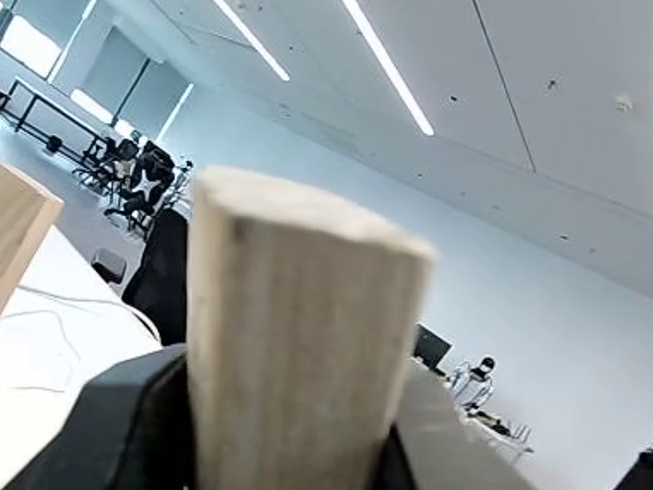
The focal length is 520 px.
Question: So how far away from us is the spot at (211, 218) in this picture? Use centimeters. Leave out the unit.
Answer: 6.1

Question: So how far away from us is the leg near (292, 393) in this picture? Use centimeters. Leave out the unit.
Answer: 6.4

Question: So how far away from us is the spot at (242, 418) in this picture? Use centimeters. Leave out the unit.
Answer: 6.5

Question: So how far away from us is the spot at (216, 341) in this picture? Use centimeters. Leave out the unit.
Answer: 6.3

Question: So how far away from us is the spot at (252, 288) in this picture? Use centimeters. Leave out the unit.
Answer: 6.1

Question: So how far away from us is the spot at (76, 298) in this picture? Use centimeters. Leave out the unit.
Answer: 84.3

